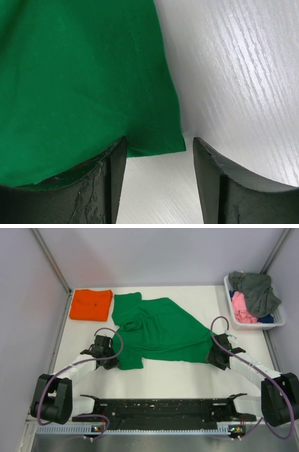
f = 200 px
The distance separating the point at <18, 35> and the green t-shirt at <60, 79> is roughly 1.5 inches.
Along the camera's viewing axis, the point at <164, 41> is 5.0 inches out.
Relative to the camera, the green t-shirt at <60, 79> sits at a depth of 5.9 inches.
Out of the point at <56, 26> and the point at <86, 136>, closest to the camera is the point at <56, 26>.
